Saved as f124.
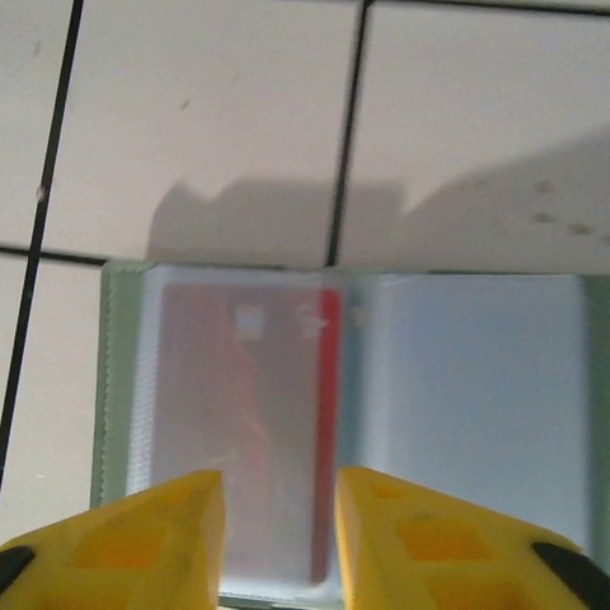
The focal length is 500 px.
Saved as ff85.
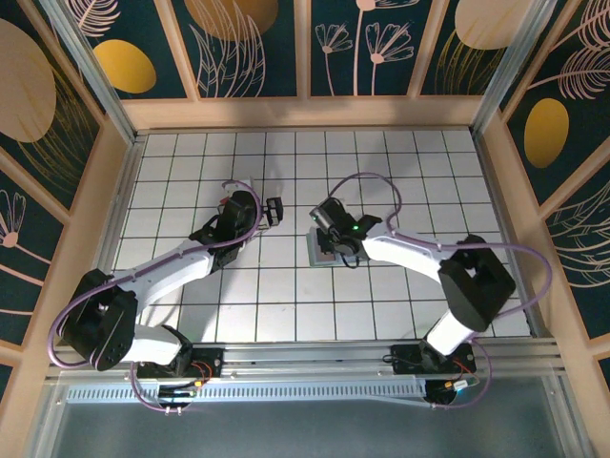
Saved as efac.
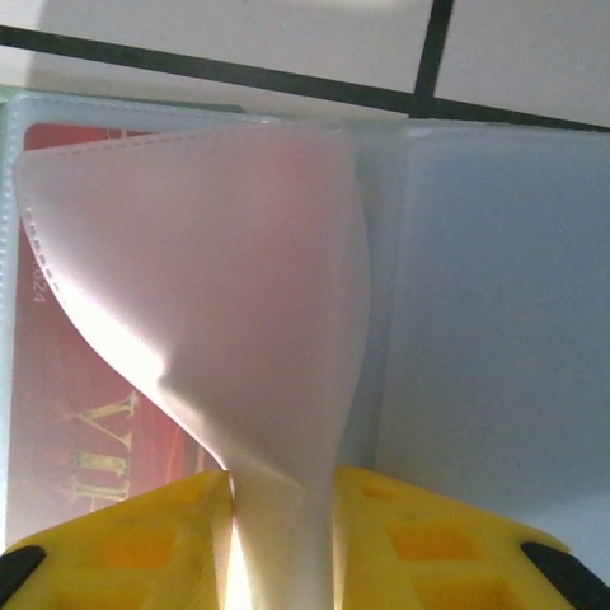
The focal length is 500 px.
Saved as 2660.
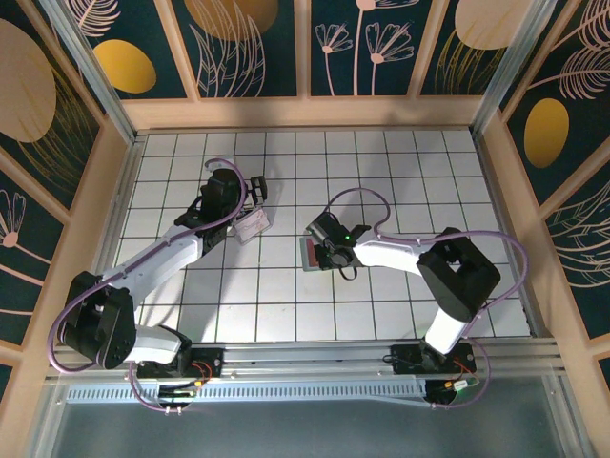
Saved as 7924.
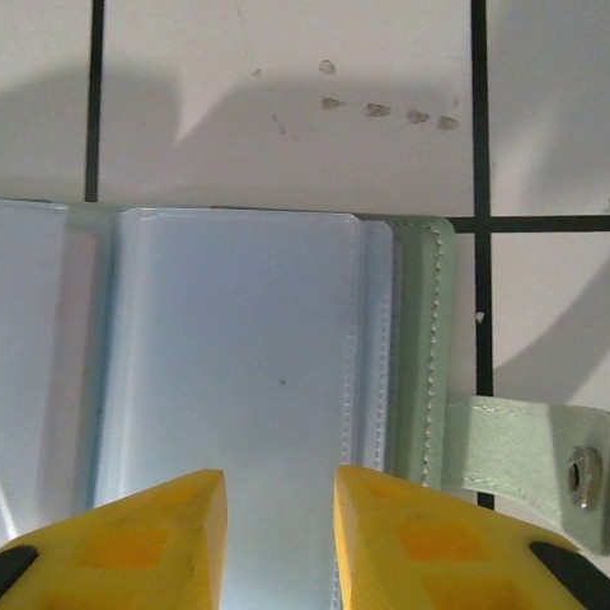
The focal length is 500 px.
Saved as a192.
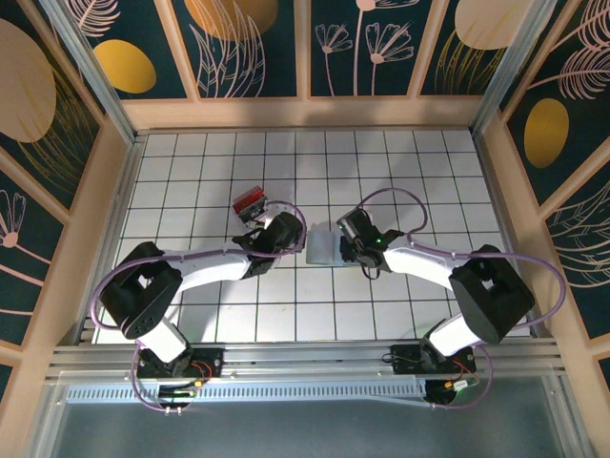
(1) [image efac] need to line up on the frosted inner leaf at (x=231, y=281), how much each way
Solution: Left: 0.9 centimetres, up: 3.6 centimetres.
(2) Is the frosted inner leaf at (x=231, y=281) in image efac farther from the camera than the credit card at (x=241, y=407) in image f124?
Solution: No.
